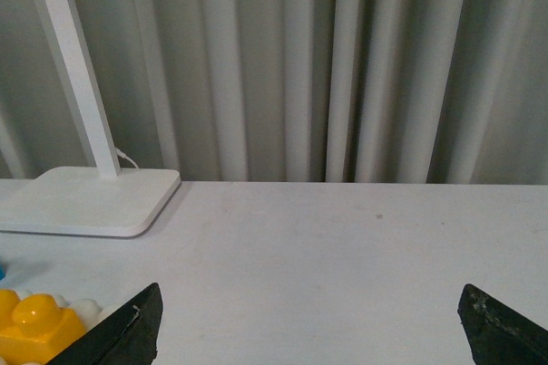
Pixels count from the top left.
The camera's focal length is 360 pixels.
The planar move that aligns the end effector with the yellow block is 16.6 cm to the left and 11.0 cm down.
